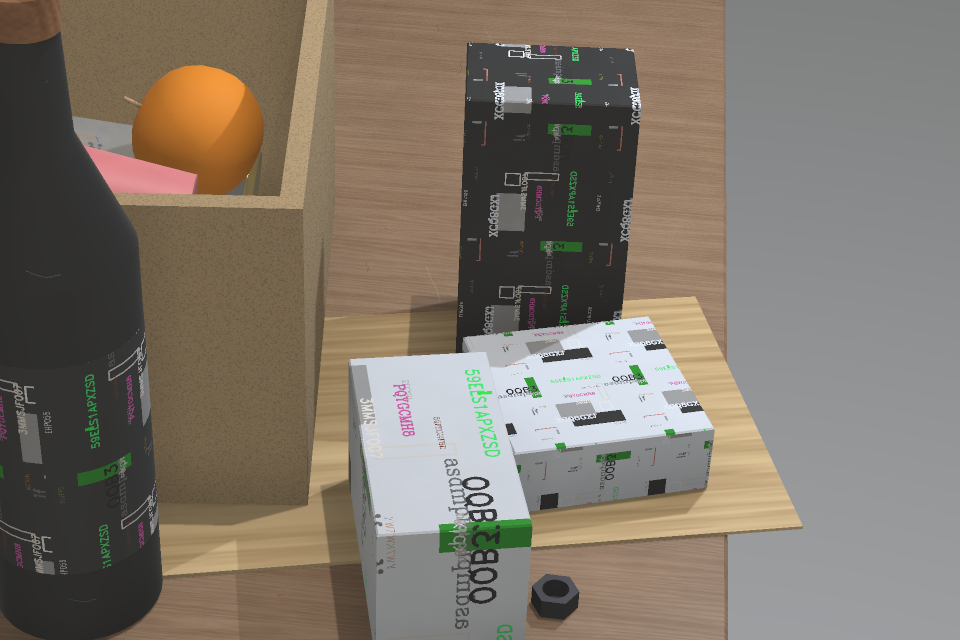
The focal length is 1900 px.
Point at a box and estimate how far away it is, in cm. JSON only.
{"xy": [545, 186], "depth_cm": 98.6}
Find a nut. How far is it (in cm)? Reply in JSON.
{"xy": [555, 589], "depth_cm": 89.3}
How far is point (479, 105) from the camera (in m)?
0.961
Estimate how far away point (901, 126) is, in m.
3.005
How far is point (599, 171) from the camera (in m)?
0.981
